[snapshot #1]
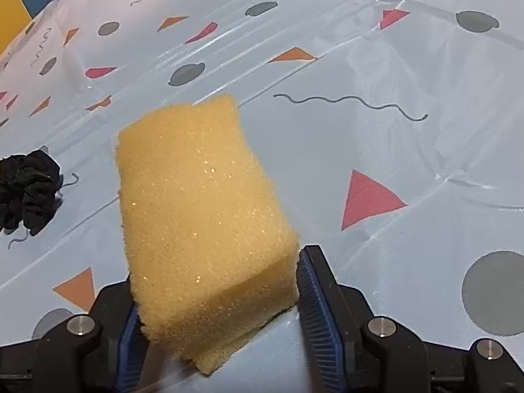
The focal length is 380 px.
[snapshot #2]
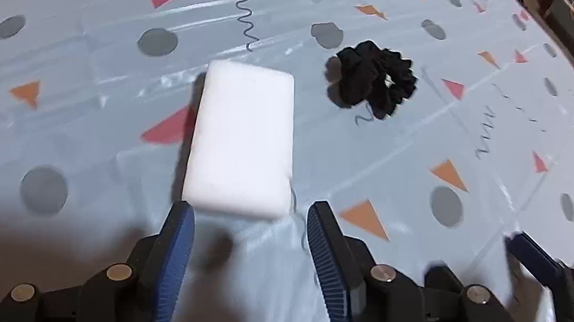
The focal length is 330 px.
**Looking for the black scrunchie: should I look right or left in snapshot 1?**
left

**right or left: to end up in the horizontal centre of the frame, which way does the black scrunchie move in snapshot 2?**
left

